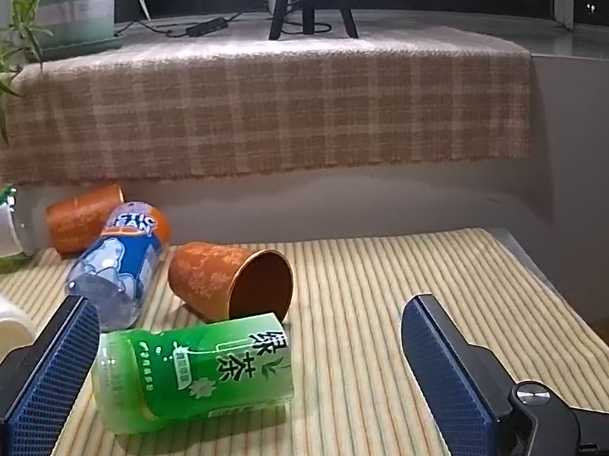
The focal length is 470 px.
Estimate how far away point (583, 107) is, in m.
0.468
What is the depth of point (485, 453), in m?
0.064
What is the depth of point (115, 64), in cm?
45.5
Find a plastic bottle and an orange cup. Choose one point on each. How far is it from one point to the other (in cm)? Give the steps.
Plastic bottle: pixel (152, 381), depth ≈ 23.4 cm
Orange cup: pixel (219, 282), depth ≈ 32.1 cm
Gap in the image plane ≈ 5.0 cm
Depth gap = 32.1 - 23.4 = 8.7 cm
Straight-line distance = √(gap in the image plane² + depth gap²) = √(5.0² + 8.7²) = 10.0 cm
